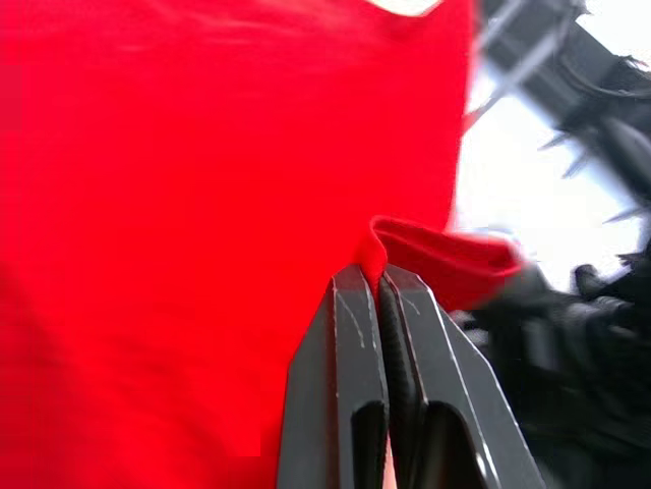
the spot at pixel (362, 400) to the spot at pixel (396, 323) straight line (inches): 0.7
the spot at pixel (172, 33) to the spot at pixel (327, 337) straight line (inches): 9.7
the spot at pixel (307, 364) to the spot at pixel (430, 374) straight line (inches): 0.8
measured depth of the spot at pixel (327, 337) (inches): 2.7
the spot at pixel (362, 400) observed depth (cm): 5.8
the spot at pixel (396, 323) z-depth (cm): 7.0
